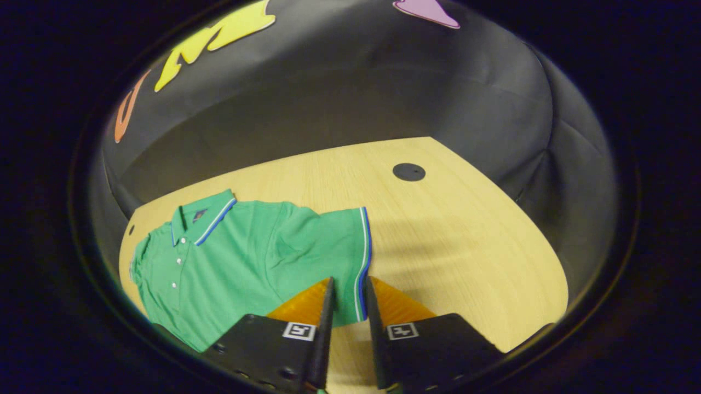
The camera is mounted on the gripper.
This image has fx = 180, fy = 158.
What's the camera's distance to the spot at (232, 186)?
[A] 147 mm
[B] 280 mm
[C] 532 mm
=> B
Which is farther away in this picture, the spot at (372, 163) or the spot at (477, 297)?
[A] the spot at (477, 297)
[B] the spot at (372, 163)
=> B
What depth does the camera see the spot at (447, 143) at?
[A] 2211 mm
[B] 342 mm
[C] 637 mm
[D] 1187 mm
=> B
